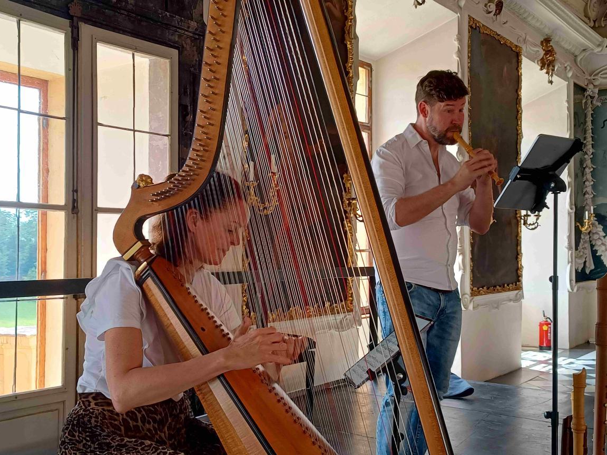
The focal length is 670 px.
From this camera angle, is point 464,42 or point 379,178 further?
point 464,42

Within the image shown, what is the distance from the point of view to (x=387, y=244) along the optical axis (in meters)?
0.83

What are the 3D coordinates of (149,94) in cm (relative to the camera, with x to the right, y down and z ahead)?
(-74, -64, 319)

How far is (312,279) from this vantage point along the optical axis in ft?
4.79

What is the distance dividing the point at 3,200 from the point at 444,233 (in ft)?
5.67

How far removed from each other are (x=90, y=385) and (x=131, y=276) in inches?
9.3

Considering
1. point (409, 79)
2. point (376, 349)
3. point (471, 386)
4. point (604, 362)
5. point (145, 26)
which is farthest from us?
point (409, 79)

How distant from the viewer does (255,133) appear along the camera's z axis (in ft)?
4.82

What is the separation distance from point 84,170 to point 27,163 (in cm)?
25

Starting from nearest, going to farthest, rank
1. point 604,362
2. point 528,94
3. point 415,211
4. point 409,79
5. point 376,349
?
point 604,362
point 376,349
point 415,211
point 409,79
point 528,94

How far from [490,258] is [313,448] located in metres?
5.08

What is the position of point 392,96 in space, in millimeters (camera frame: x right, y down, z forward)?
(783, -1166, 5957)

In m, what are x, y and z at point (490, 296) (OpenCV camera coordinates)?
(1.64, 0.61, 5.93)

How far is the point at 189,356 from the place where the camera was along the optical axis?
1.26m

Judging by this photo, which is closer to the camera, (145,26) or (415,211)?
(415,211)

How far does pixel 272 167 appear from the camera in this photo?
154cm

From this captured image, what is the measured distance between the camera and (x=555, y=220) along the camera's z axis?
2.09 m

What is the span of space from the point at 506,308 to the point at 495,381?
791 mm

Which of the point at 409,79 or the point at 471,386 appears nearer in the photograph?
the point at 471,386

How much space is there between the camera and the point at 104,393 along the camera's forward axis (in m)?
1.32

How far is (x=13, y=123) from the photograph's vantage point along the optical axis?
266 cm

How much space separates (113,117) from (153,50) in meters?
0.39

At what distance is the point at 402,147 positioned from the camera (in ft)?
6.72
